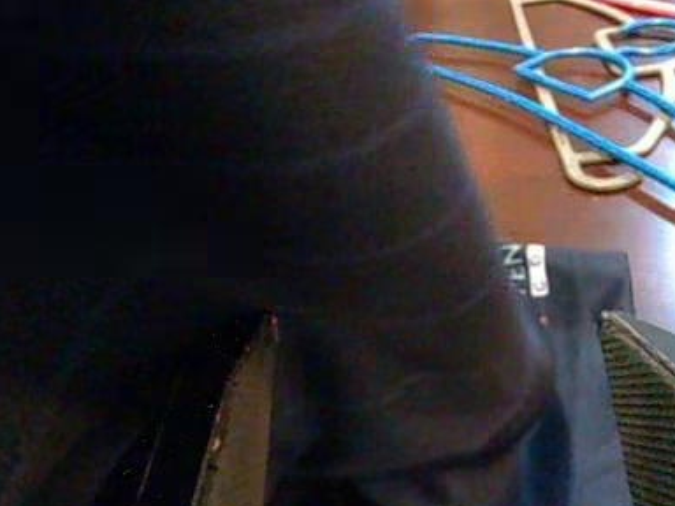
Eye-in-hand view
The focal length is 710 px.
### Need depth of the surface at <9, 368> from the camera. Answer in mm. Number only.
90

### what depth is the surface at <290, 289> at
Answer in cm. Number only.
10.2

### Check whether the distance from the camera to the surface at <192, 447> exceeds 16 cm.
No.

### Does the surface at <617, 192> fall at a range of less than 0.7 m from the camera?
Yes.

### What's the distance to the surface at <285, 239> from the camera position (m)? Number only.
0.093

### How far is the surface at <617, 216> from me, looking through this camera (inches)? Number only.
13.4

